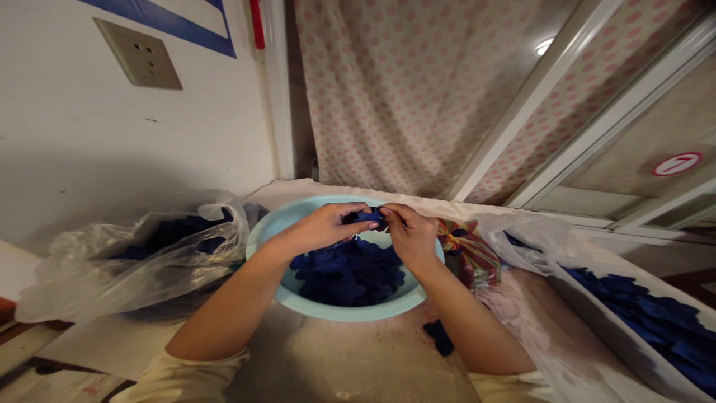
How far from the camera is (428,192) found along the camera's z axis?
3.157 ft

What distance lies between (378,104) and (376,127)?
10.3 cm

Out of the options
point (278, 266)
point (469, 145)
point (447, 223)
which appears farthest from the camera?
point (469, 145)

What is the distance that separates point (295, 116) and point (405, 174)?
62.7cm

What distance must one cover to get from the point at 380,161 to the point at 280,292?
745mm

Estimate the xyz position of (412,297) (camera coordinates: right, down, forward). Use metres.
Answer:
(0.083, 0.172, 0.238)

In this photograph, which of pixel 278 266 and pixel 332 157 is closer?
pixel 278 266

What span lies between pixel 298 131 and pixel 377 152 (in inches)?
16.08

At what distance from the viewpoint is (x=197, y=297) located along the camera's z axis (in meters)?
0.26

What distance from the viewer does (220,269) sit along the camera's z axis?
27.8 cm

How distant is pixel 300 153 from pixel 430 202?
28.56 inches

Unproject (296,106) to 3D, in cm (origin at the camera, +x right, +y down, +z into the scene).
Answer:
(-22.7, -52.8, 73.3)

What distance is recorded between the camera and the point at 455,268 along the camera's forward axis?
0.34 m

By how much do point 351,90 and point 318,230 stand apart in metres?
0.70

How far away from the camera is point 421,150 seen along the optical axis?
754 mm

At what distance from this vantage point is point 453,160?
2.571 ft

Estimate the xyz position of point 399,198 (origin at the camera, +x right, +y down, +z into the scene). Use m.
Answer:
(0.205, -0.017, 0.740)

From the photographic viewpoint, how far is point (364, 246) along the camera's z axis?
0.41m

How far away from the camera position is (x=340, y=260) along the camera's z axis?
1.120 feet

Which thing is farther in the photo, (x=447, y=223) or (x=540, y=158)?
(x=540, y=158)

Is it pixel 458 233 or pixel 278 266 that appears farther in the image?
pixel 458 233

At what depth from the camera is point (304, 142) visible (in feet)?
2.74

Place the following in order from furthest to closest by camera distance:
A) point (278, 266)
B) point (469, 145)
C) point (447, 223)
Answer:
1. point (469, 145)
2. point (447, 223)
3. point (278, 266)
